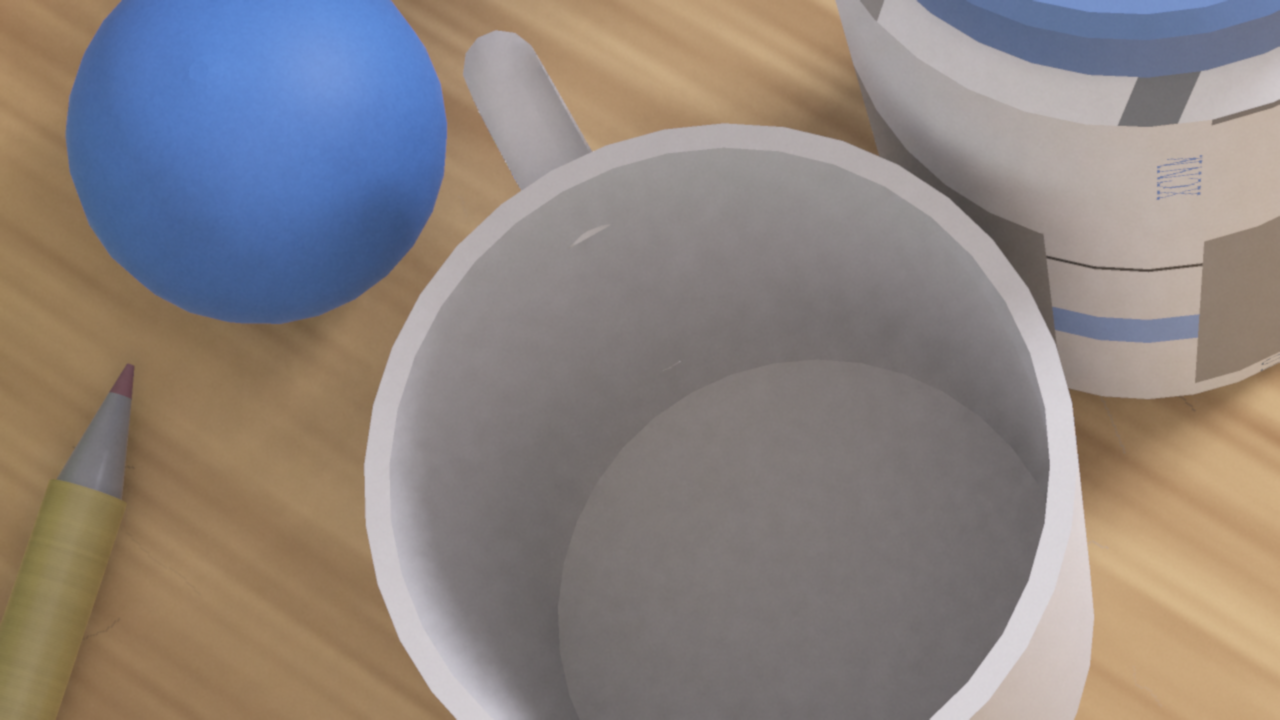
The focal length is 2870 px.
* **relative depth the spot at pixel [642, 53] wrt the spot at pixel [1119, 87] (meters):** 0.152
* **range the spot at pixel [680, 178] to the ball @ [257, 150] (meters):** 0.081
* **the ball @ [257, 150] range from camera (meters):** 0.404
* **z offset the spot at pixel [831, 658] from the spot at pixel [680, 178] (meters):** 0.074
